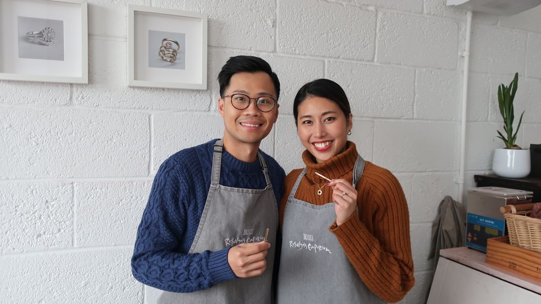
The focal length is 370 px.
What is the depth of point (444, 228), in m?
1.90
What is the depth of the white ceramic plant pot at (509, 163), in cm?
189.0
